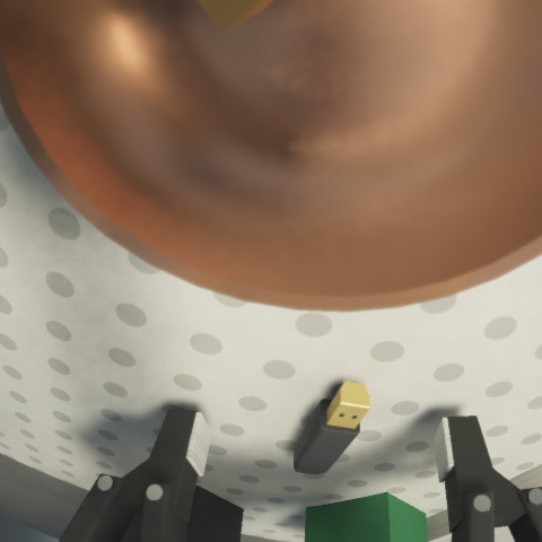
[request] lateral delta fingertips to the plug
[reply] 0.003 m to the right
[request] What's the camera depth reading for the plug?
[reply] 0.109 m
[request] In 3D, how far are the fingertips from pixel (111, 258)?
[reply] 0.074 m
[request] Estimate the straight-line distance from the gripper tips to pixel (307, 330).
[reply] 0.038 m
